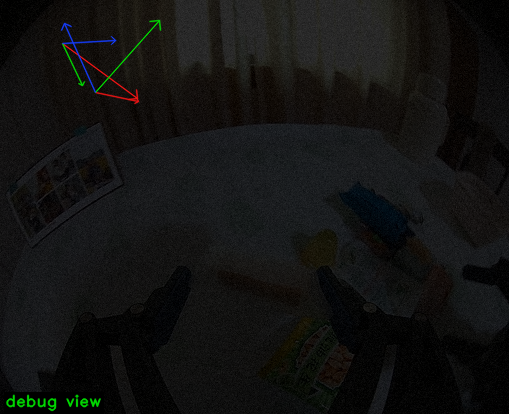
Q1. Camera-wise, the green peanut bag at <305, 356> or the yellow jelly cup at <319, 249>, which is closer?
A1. green peanut bag

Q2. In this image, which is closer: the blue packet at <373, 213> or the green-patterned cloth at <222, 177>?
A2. blue packet

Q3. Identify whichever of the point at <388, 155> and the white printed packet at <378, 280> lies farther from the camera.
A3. point at <388, 155>

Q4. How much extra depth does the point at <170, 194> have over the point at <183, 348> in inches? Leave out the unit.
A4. 6.0

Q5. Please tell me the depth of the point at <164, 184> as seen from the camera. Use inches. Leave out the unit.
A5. 12.2

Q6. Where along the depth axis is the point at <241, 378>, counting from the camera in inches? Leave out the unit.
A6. 4.7

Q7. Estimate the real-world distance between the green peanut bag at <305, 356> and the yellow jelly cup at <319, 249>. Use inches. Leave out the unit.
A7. 3.8

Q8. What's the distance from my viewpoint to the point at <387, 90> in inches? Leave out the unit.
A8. 28.6

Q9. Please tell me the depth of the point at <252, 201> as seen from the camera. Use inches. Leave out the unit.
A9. 10.7

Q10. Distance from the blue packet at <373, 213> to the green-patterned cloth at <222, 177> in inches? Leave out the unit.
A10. 9.1

